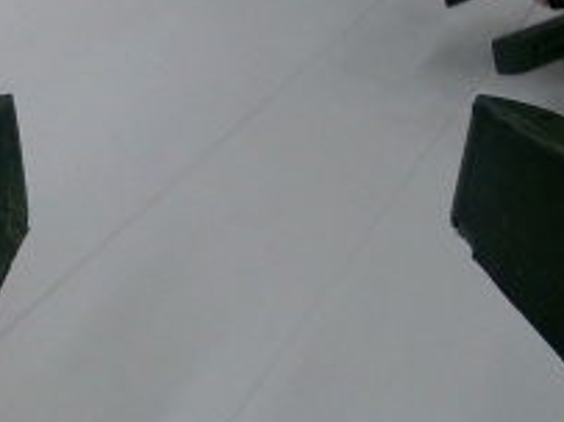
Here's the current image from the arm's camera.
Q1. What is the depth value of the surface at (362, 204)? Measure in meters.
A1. 0.318

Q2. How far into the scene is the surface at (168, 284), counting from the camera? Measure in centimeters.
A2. 26.0

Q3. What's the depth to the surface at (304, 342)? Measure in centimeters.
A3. 25.7

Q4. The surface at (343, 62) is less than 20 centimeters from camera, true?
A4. No.

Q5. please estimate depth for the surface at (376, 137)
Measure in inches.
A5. 14.0

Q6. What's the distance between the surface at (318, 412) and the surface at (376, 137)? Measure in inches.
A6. 6.8

